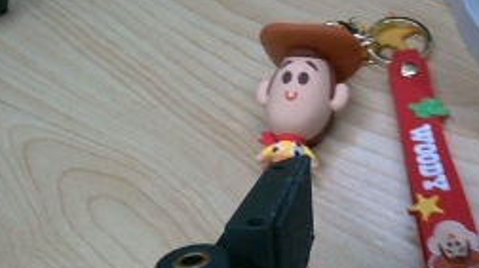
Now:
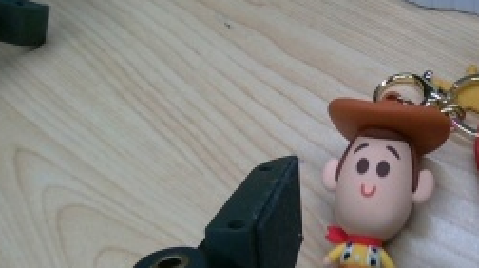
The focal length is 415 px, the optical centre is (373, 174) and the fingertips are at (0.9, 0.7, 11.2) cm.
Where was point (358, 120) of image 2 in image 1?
[284, 42]
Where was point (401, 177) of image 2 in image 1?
[319, 85]
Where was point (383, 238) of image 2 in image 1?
[306, 137]
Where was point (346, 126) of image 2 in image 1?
[275, 49]
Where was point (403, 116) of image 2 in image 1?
[319, 34]
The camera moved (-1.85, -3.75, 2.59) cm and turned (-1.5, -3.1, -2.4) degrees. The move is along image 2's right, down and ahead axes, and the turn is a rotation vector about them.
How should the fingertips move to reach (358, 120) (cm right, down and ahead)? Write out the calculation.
In image 1: (284, 42)
Lens distortion: small
Corrected for the turn = (284, 42) rotated by (1.5, 3.1, 2.4) degrees = (312, 28)
Disparity in y = 28 - 120 = -92 px
Pixels from centre = 28 - 174 = -146 px
Depth = (focal length * move down - pixels from centre * move ahead) / disparity = (415 * (-3.75) - (-146) * 2.59) / (-92) = (-1556.25 - (-378.14)) / (-92) = -1178.11 / (-92) = 12.8 cm
Right of the camera = (x - centre x) * depth / focal length = (358 - 373) * 12.8 / 415 = -0.5 cm
Down from the camera = (y - centre y) * depth / focal length = (120 - 174) * 12.8 / 415 = -1.7 cm
From the fingertips = (right, down, depth) - fingertips = (-0.5, -1.7, 12.8) - (0.9, 0.7, 11.2) = (-1.4, -2.4, 1.6) cm
Would closing now pinch that exact spot? no
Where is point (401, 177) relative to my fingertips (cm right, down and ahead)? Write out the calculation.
In image 1: (319, 85)
Lens distortion: small
Corrected for the turn = (319, 85) rotated by (1.5, 3.1, 2.4) degrees = (345, 72)
Disparity in y = 72 - 177 = -105 px
Pixels from centre = 72 - 174 = -102 px
Depth = (focal length * move down - pixels from centre * move ahead) / disparity = (415 * (-3.75) - (-102) * 2.59) / (-105) = (-1556.25 - (-264.18)) / (-105) = -1292.07 / (-105) = 12.3 cm
Right of the camera = (x - centre x) * depth / focal length = (401 - 373) * 12.3 / 415 = 0.8 cm
Down from the camera = (y - centre y) * depth / focal length = (177 - 174) * 12.3 / 415 = 0.1 cm
From the fingertips = (right, down, depth) - fingertips = (0.8, 0.1, 12.3) - (0.9, 0.7, 11.2) = (-0.1, -0.6, 1.1) cm
Would closing now pinch that exact spot? maybe
